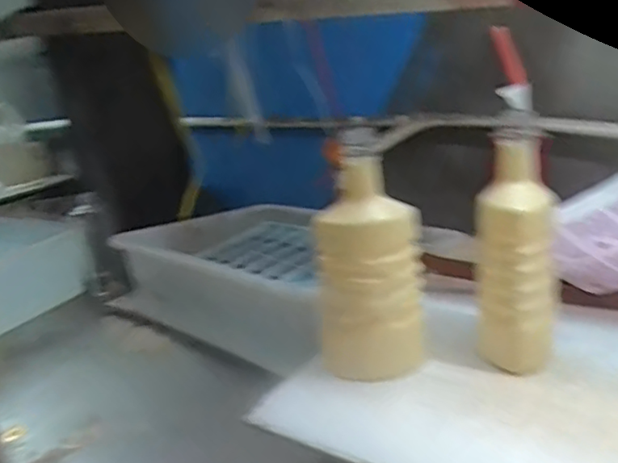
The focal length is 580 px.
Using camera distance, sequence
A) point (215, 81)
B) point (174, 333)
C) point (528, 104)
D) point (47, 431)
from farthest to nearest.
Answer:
point (215, 81)
point (174, 333)
point (528, 104)
point (47, 431)

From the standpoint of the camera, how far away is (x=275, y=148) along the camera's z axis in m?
1.214

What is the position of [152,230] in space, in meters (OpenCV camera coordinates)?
(-0.274, -0.002, 1.008)

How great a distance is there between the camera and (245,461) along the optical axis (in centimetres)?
64.4

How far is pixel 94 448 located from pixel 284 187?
71.3 centimetres

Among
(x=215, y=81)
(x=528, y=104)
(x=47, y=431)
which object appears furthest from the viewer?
(x=215, y=81)

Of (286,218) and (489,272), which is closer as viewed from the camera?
(489,272)

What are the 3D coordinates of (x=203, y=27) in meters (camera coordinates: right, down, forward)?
(-0.196, -0.379, 1.068)

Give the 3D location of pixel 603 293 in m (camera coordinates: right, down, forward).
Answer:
(0.349, 0.073, 0.685)

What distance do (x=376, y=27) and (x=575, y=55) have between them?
0.988ft

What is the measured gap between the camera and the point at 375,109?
1037 millimetres

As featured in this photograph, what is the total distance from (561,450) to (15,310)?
34.76 inches

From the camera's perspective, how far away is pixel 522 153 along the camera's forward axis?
555 millimetres

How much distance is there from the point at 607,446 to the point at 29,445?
0.661 m

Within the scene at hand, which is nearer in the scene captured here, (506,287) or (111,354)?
(506,287)

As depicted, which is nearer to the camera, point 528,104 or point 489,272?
point 489,272

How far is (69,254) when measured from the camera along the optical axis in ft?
3.391

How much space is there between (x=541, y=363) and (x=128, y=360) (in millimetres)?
616

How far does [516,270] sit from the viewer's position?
1.832 ft

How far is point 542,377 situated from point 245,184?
30.82 inches

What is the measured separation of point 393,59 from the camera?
978mm

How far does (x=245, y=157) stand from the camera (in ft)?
3.846

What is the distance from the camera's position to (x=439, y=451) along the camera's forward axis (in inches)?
19.63
